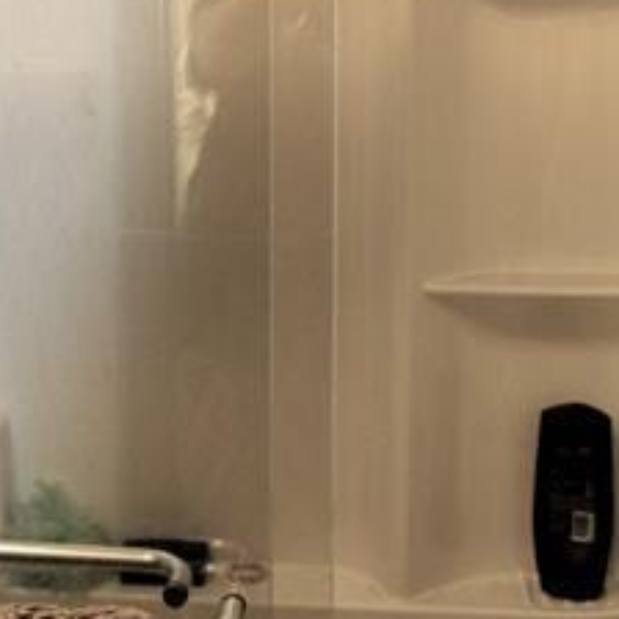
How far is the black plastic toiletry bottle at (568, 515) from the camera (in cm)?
173.9
